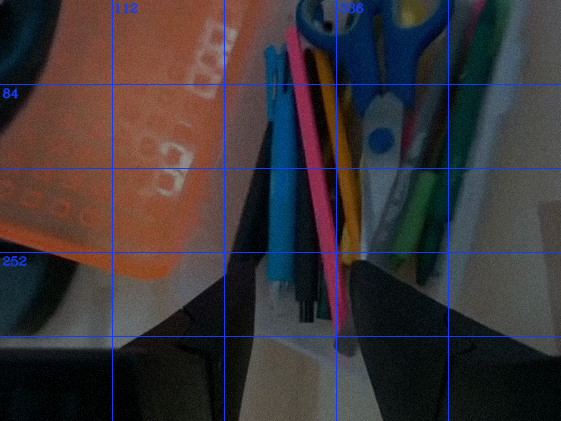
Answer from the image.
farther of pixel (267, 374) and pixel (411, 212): Pixel (267, 374).
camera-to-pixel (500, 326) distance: 13 cm.
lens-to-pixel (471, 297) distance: 14 cm.
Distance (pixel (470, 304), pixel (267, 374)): 10 cm.
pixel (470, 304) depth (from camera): 14 cm.
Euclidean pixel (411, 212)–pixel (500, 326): 5 cm.
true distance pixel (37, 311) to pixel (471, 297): 32 cm.
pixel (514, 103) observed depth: 16 cm.
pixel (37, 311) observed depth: 31 cm.
